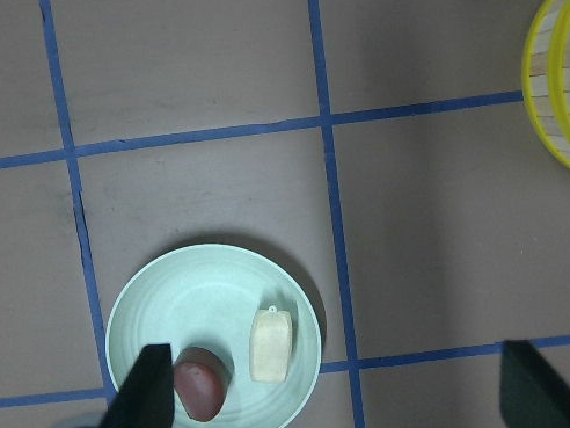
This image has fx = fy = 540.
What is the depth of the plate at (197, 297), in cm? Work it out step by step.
True size: about 19.9 cm
Opposite edges: (106, 342), (320, 342)
Size in pixels = 320 - 106 = 214 px
Distance = focal length * true size / size in pixels = 540 * 19.9 / 214 = 50.2 cm
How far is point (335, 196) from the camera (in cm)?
50.4
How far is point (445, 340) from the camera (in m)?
0.518
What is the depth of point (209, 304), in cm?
51.3
